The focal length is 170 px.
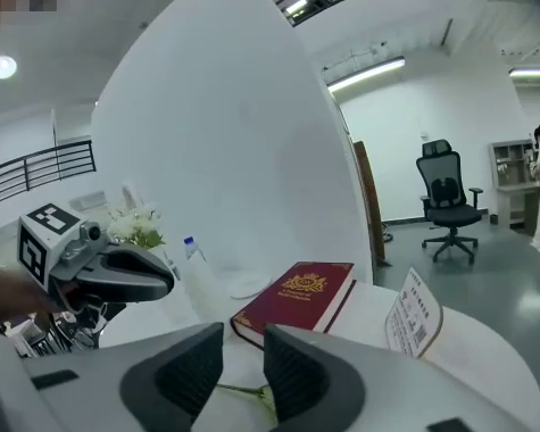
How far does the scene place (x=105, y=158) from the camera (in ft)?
5.65

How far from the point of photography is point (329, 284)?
0.35 metres

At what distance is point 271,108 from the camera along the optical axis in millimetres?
476

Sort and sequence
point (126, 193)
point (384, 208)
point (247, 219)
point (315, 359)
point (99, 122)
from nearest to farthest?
point (315, 359)
point (247, 219)
point (126, 193)
point (99, 122)
point (384, 208)

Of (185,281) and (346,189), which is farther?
(346,189)

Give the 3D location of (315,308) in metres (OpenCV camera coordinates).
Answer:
(0.088, 0.167, 0.286)

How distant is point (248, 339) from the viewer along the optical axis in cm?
29.0

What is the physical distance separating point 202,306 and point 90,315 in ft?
0.66

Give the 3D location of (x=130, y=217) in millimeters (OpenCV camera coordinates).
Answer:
(-368, -5, 365)

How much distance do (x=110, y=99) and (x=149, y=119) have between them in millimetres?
1181

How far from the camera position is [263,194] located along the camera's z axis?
0.57m

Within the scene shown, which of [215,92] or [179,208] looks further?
[179,208]

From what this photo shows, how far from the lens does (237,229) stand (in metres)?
0.67

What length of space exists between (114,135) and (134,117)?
2.399 feet

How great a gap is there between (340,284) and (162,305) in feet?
1.63

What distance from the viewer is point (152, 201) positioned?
3.478ft

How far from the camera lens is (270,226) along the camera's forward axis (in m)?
0.58
